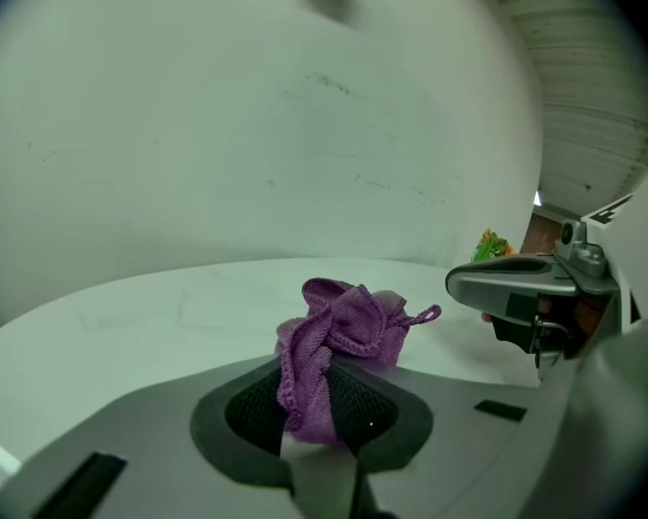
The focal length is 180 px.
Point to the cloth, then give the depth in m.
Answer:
(337, 342), 0.101 m

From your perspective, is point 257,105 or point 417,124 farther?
point 417,124

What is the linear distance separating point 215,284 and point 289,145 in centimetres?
23.1

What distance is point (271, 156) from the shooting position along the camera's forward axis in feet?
0.804

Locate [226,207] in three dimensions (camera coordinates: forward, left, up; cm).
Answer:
(24.6, 14.8, 8.3)

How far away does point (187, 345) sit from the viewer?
0.105 metres

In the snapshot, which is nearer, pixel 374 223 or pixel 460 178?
pixel 374 223

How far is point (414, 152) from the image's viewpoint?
348mm

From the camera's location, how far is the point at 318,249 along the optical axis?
0.343 meters

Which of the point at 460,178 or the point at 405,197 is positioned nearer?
the point at 405,197

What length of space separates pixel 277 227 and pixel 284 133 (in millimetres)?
150

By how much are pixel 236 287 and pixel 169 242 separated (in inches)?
6.32

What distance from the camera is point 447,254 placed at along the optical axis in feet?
1.807

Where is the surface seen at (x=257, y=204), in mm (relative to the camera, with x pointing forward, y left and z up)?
(265, 104, 88)

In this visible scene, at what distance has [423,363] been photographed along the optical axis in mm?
143

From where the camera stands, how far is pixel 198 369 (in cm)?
9.1

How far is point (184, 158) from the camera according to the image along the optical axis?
0.628 ft

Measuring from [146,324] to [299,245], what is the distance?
0.843 feet
